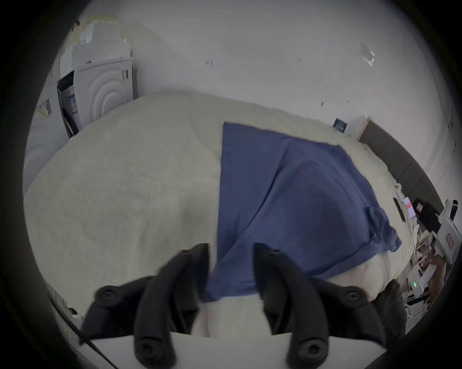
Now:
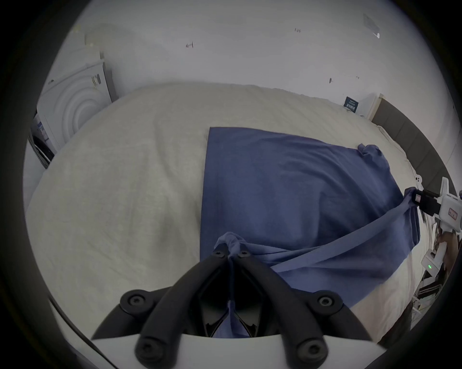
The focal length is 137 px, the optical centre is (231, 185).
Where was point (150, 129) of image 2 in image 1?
[185, 122]
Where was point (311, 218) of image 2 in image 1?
[289, 177]
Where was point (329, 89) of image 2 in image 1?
[320, 111]
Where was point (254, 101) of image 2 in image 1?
[257, 115]
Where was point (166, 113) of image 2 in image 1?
[194, 114]
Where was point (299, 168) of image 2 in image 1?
[283, 154]
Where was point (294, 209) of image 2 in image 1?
[279, 171]
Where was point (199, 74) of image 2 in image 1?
[213, 89]
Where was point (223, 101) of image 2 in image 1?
[234, 113]
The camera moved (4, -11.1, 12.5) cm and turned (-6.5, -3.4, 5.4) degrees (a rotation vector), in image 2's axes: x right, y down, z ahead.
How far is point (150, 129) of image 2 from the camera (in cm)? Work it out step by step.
Same point in image 1: (185, 122)
Lens distortion: too large to triangulate
Estimated depth ≈ 27.3 cm
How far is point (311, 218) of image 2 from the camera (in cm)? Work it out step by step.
Same point in image 1: (289, 177)
Lens distortion: too large to triangulate
Estimated depth ≈ 16.4 cm
